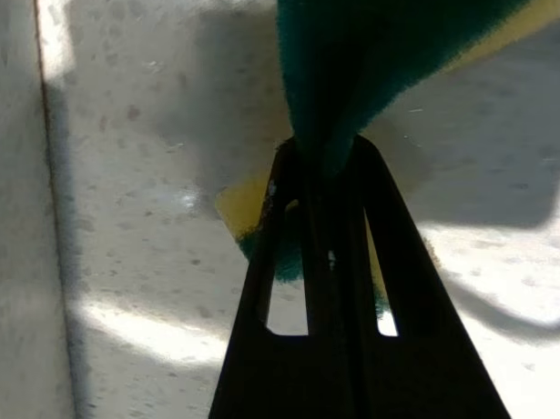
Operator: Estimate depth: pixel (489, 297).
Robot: Roughly 187 millimetres
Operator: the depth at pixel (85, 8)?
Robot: Roughly 150 millimetres
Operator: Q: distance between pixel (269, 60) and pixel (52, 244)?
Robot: Roughly 92 millimetres
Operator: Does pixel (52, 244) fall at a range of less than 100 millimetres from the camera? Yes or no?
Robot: No
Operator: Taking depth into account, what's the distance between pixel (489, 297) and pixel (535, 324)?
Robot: Roughly 18 millimetres
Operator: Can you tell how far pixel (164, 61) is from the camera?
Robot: Roughly 157 millimetres
